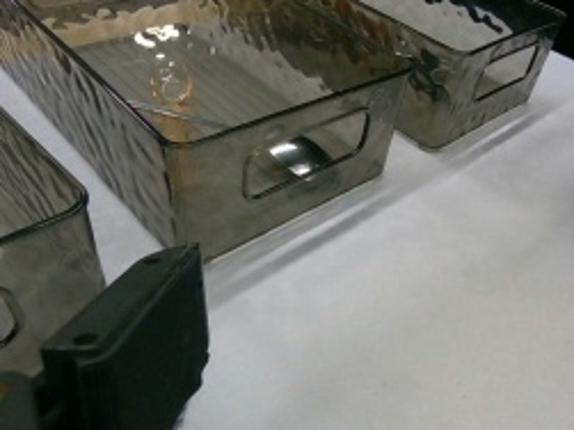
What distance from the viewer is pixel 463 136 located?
0.37 m

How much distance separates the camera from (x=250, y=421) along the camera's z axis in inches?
7.88

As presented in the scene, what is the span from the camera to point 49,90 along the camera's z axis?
313 millimetres

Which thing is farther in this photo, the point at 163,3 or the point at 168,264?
the point at 163,3

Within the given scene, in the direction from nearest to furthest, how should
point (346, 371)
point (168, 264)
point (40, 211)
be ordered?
point (168, 264) → point (346, 371) → point (40, 211)

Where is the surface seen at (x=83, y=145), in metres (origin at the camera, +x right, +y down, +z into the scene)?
(-0.115, -0.040, 0.304)

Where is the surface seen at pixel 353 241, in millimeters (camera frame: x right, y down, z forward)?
(38, 15, 281)

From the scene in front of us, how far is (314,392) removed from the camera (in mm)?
211

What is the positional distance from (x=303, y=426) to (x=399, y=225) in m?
0.14

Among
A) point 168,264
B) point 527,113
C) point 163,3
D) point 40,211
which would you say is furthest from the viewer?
point 163,3

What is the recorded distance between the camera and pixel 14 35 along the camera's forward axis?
32.0 centimetres

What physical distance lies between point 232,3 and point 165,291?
360 millimetres

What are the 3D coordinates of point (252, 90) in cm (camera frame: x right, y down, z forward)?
(-2.5, -9.5, 39.0)

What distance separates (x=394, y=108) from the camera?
28.8cm

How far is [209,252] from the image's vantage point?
257 mm

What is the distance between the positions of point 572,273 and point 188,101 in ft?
0.92

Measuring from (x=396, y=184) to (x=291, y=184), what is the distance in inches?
3.50

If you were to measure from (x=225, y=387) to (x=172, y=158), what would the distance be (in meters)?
0.10

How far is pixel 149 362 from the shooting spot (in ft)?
0.24

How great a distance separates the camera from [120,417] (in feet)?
0.22

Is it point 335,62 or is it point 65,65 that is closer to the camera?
point 65,65

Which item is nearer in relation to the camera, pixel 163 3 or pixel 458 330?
pixel 458 330

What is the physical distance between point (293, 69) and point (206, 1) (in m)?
0.11
